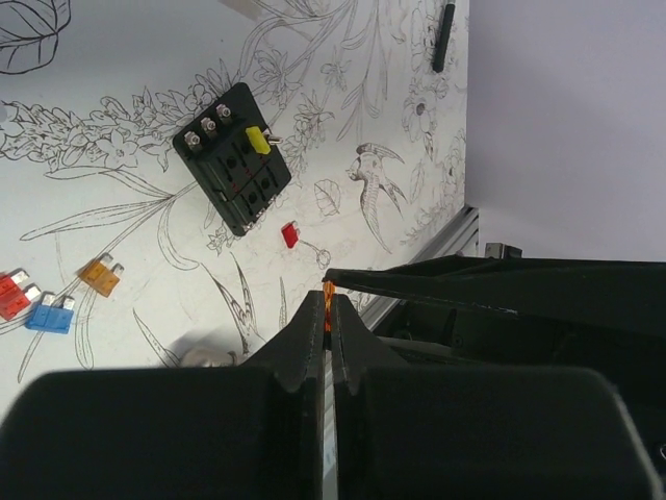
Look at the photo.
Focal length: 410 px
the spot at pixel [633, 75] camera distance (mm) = 538
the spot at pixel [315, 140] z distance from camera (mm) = 356
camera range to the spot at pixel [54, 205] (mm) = 201
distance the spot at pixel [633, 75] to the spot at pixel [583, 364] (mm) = 568
